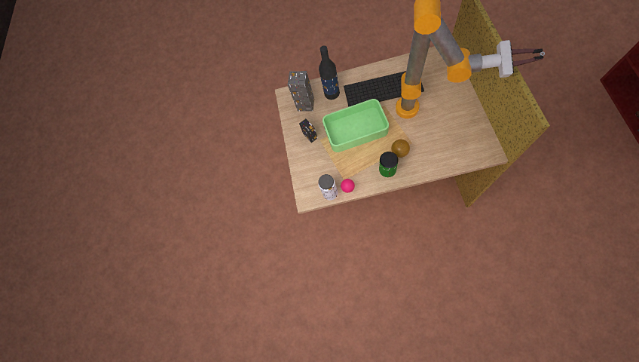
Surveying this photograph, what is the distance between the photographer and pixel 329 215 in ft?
6.78

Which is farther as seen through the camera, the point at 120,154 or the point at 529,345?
the point at 120,154

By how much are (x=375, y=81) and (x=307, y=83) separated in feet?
1.17

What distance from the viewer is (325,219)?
2060 millimetres

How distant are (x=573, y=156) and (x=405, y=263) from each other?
1.22 meters

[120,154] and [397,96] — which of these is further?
[120,154]

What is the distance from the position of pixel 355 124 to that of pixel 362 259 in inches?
33.66

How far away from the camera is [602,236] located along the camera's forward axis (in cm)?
178.9

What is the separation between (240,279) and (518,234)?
1665mm

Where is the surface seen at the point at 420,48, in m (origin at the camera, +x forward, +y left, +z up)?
(1.104, -0.343, 0.450)

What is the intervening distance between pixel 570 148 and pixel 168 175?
8.738 feet

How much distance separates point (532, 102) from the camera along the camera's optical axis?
1.11 meters

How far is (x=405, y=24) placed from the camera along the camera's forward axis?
2.52m

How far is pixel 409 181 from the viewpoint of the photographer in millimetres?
1377

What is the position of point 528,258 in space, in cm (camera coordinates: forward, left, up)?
(180.6, -116.6, -43.1)

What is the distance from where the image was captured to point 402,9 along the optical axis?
2574 millimetres

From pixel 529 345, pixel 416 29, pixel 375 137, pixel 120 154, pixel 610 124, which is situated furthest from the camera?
pixel 120 154

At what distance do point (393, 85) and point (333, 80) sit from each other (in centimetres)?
30.1

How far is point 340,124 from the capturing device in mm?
1520

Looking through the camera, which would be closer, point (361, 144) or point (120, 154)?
point (361, 144)

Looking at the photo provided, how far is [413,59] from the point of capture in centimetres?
116.1

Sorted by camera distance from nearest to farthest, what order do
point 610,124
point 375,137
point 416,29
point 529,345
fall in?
point 416,29, point 375,137, point 529,345, point 610,124

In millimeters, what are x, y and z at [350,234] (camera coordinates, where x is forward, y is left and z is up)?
(2003, -193, -328)
